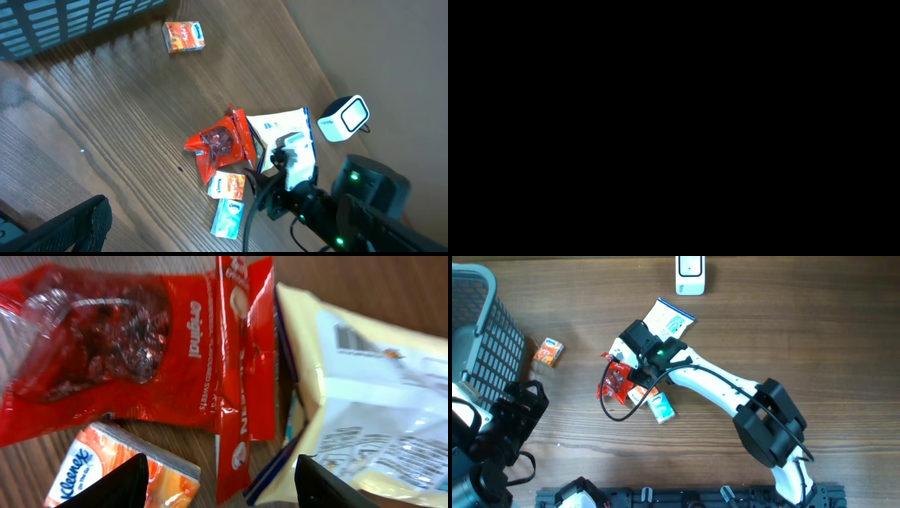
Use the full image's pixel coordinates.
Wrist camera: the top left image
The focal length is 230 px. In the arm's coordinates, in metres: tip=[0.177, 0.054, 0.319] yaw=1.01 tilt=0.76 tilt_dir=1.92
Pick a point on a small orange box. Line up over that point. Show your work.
Small orange box: at (183, 36)
Spot straight below the gripper: (123, 165)
Offset right in the image ≈ 0.089 m
Offset up in the image ≈ 0.244 m
Image right, in the arm's axes = (cos(yaw), sin(yaw)) = (cos(1.01), sin(1.01)) = (0.532, 0.847)
Image up, in the arm's axes = (-sin(yaw), cos(yaw)) = (-0.847, 0.532)
Move = offset right × image right + offset up × image up = 0.089 × (0.532, 0.847) + 0.244 × (-0.847, 0.532) = (-0.159, 0.205) m
Target = tip + move = (0.177, 0.054) + (-0.159, 0.205) = (0.018, 0.259) m
Length of the move = √((-0.159)² + 0.205²) = 0.259 m
Lined up to begin with (within 0.02 m)? 0.259 ≥ 0.02, so no
